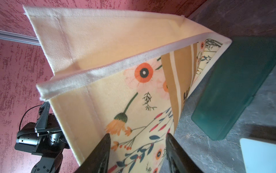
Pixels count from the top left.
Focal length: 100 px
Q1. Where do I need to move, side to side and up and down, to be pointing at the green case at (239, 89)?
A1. 18.3 cm right / 0.3 cm up

